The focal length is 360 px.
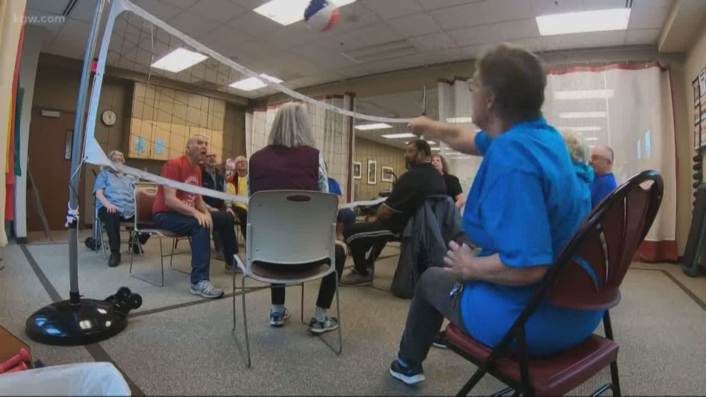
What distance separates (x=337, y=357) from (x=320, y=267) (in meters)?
0.40

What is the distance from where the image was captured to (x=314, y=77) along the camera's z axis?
6398mm

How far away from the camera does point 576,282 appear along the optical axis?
76cm

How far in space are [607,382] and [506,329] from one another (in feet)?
2.57

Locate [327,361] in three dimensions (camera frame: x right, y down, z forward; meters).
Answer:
(-0.11, 0.69, 1.53)

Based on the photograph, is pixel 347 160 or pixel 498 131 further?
pixel 347 160

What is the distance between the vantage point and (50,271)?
304 cm

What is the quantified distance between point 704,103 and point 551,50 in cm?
173

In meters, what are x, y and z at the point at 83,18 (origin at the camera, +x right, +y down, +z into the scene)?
(-3.39, -2.27, 4.57)

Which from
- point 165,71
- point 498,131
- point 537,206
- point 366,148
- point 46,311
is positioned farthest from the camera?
point 366,148

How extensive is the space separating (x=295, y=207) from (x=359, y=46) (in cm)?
413

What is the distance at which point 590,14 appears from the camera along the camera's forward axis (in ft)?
12.8

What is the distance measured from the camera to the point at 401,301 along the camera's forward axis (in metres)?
2.48

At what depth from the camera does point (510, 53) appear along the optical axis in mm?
860

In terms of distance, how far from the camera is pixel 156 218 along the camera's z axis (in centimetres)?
255

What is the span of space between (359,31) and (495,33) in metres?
1.66

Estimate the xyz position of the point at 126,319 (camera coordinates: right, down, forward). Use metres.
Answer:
(-1.17, 0.62, 1.88)

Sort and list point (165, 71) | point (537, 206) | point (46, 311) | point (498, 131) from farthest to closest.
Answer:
point (165, 71) > point (46, 311) > point (498, 131) > point (537, 206)

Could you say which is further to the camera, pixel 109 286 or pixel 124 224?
pixel 124 224

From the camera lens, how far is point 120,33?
4797 mm

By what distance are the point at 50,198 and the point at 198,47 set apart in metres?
5.62

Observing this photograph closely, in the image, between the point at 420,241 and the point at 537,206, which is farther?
the point at 420,241

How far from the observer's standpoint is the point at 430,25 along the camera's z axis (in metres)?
4.35
